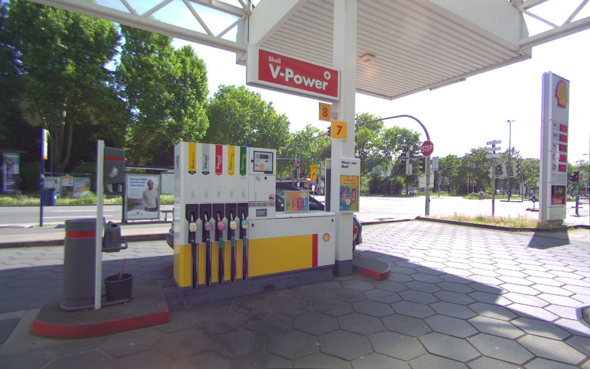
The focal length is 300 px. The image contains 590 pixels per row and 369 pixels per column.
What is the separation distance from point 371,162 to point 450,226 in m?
56.4

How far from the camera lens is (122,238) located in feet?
26.8

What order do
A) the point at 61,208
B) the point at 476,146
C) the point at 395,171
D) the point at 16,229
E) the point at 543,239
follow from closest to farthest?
the point at 543,239 → the point at 16,229 → the point at 61,208 → the point at 395,171 → the point at 476,146

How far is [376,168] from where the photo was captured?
7443cm

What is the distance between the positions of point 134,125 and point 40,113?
9.75 meters

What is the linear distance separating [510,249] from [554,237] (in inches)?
138

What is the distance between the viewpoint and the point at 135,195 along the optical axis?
12625mm

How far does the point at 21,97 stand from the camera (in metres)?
30.3

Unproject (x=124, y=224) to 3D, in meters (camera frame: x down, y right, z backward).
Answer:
(1.34, -6.40, -11.24)

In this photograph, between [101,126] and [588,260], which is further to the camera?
[101,126]

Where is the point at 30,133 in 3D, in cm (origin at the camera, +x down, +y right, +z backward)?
(-630, -3272, -3706)

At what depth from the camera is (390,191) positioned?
222 ft

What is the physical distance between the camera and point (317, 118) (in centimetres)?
514

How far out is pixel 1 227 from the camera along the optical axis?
10.1m

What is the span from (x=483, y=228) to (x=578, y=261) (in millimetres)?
4968

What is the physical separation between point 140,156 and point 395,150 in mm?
58101

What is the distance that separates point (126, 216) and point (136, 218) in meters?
1.14

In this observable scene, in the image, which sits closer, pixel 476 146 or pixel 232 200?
pixel 232 200

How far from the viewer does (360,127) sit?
65739 mm

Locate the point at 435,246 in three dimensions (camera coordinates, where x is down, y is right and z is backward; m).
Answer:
(1.44, 3.50, -7.63)

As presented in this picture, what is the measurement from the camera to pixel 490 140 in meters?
17.3

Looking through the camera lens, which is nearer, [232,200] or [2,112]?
[232,200]

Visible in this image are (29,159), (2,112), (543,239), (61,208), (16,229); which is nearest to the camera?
(543,239)
